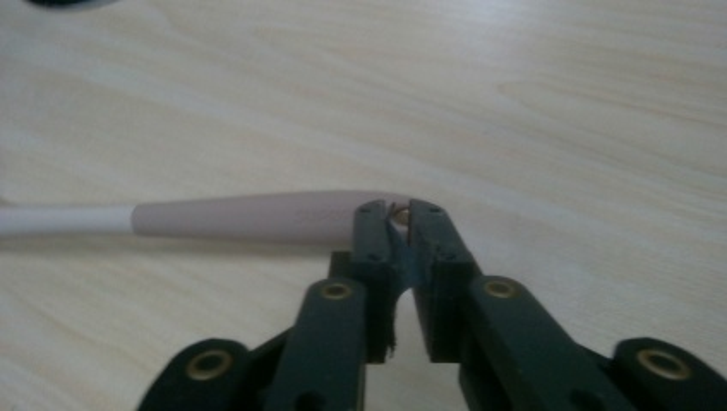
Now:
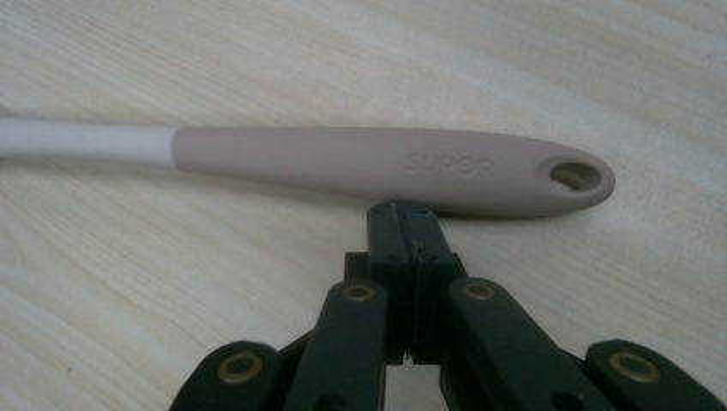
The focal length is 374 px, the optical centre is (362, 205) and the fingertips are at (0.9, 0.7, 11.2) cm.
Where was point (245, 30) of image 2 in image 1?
[200, 135]
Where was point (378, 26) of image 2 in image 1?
[289, 128]
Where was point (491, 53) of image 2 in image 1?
[359, 139]
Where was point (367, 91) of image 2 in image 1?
[281, 168]
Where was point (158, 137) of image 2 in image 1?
[121, 212]
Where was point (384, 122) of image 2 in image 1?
[293, 187]
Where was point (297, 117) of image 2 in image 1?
[232, 187]
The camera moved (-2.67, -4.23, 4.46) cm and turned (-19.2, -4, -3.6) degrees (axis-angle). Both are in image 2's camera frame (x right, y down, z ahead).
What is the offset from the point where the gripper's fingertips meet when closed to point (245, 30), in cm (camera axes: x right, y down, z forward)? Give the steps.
In image 1: (200, 135)
Lens distortion: small
Corrected for the turn = (200, 135) rotated by (19.2, 4, 3.6) degrees = (220, -16)
Shift in y = -16 - 30 = -46 px
Pixels from centre = -16 - 205 = -221 px
Depth = (focal length * move down - pixels from centre * move ahead) / shift = (374 * (-4.23) - (-221) * 4.46) / (-46) = (-1582.02 - (-985.66)) / (-46) = -596.36 / (-46) = 13.0 cm
Right of the camera = (x - centre x) * depth / focal length = (245 - 362) * 13.0 / 374 = -4.1 cm
Down from the camera = (y - centre y) * depth / focal length = (30 - 205) * 13.0 / 374 = -6.1 cm
From the fingertips = (right, down, depth) - fingertips = (-4.1, -6.1, 13.0) - (0.9, 0.7, 11.2) = (-5.0, -6.8, 1.8) cm
Between the fingers? no
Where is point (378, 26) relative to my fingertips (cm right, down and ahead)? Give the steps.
In image 1: (289, 128)
Lens distortion: small
Corrected for the turn = (289, 128) rotated by (19.2, 4, 3.6) degrees = (318, -21)
Shift in x = 318 - 378 = -60 px
Pixels from centre = 318 - 362 = -44 px
Depth = (focal length * move right - pixels from centre * move ahead) / shift = (374 * (-2.67) - (-44) * 4.46) / (-60) = (-998.58 - (-196.24)) / (-60) = -802.34 / (-60) = 13.4 cm
Right of the camera = (x - centre x) * depth / focal length = (378 - 362) * 13.4 / 374 = 0.6 cm
Down from the camera = (y - centre y) * depth / focal length = (26 - 205) * 13.4 / 374 = -6.4 cm
From the fingertips = (right, down, depth) - fingertips = (0.6, -6.4, 13.4) - (0.9, 0.7, 11.2) = (-0.3, -7.1, 2.2) cm
Between the fingers? no
